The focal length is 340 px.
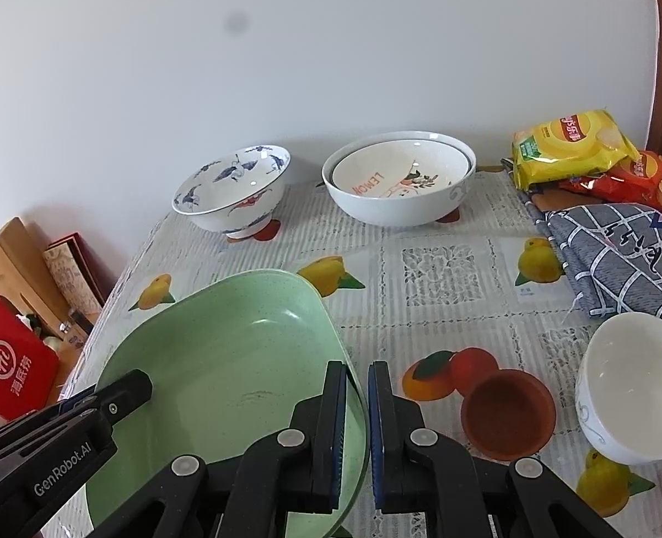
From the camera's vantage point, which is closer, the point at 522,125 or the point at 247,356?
the point at 247,356

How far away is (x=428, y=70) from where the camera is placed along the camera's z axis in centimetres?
42.7

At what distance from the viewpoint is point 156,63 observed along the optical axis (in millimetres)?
435

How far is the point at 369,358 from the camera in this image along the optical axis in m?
0.292

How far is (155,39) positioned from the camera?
40.6 centimetres

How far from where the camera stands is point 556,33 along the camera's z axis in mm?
341

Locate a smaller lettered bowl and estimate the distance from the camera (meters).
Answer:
(394, 175), 0.481 meters

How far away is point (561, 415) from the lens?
206mm

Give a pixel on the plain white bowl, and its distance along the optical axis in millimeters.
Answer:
(640, 384), 185 millimeters

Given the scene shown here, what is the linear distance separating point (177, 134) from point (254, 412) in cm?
53.3

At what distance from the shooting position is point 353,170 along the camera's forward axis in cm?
46.8

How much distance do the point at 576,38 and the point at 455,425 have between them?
578 millimetres

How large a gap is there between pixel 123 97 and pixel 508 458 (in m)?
0.721

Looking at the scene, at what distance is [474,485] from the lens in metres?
0.054

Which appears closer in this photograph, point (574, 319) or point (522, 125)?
point (574, 319)

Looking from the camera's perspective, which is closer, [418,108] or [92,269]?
[418,108]

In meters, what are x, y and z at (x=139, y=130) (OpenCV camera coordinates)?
(-0.354, -0.255, 0.513)

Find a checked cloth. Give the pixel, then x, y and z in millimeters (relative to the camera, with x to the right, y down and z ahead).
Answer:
(642,263), at (327, -12, 246)

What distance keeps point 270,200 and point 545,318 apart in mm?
349

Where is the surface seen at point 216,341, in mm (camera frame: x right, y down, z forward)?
(-64, 40, 180)
